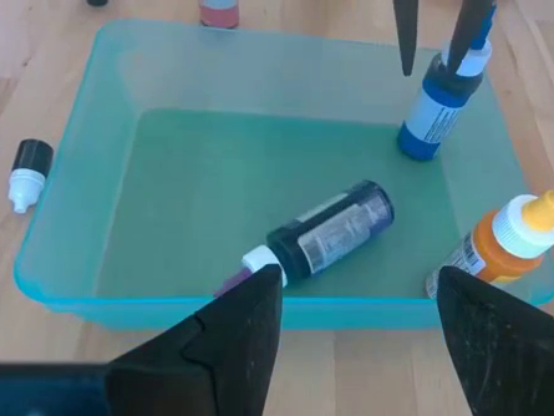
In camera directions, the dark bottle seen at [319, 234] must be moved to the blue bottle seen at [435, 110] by 7.9 centimetres right, 8.4 centimetres up and 3.4 centimetres forward.
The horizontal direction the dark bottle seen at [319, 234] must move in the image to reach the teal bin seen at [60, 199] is left.
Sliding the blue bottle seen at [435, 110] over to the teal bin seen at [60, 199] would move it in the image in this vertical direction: down.
